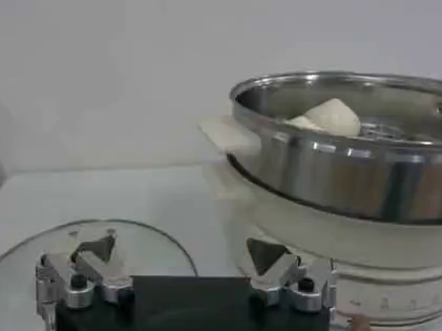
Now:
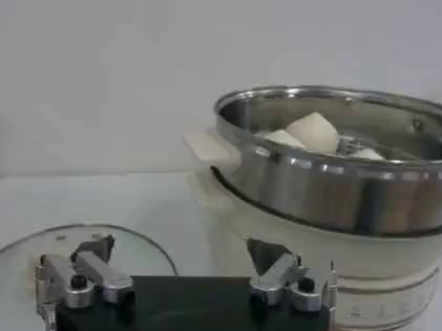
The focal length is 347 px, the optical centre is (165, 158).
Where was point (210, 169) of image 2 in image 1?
[227, 158]
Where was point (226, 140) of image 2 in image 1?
[244, 126]
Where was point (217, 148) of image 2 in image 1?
[235, 135]
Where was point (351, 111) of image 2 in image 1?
[372, 97]
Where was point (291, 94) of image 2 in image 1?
[309, 80]
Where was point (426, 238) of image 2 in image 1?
out of view
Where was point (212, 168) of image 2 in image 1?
[229, 157]
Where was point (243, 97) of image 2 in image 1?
[259, 84]
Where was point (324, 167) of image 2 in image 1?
[349, 151]
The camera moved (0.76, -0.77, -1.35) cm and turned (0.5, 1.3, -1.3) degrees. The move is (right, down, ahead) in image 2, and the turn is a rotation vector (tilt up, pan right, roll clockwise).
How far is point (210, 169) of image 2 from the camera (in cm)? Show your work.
In image 1: (227, 158)
Lens distortion: small
Without the rotation = (227, 158) rotated by (-0.5, -1.3, 1.3) degrees = (219, 162)
Shift in x = 219 − 210 = 9 px, too small to triangulate
Depth by eye ≈ 44.4 cm
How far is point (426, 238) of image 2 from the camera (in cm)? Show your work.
In image 1: out of view, so can't triangulate
Depth by eye ≈ 30.2 cm
